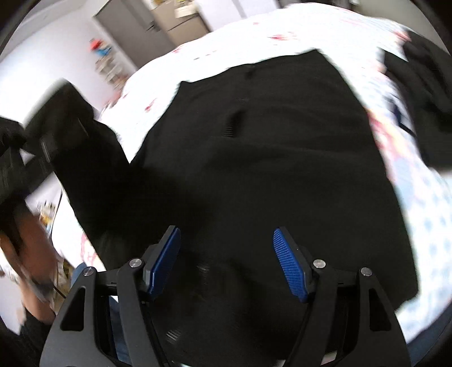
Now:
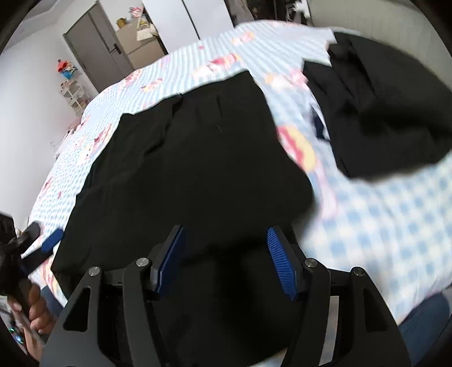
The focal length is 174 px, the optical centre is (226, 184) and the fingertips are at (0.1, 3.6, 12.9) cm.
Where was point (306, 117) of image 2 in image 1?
[385, 104]
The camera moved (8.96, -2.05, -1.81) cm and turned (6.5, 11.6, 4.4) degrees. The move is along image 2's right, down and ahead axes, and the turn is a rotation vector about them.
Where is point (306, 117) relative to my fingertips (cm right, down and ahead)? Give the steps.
Match in image 1: (385, 104)
Lens distortion: too large to triangulate
Depth by eye ~ 26.5 cm
Right of the camera ~ 13.9 cm
Down from the camera ~ -11.8 cm
From the fingertips = (right, down, depth) - fingertips = (13.9, -11.8, 26.5) - (0.1, 3.6, 12.9) = (13.8, -15.4, 13.6) cm
Between the fingers? no
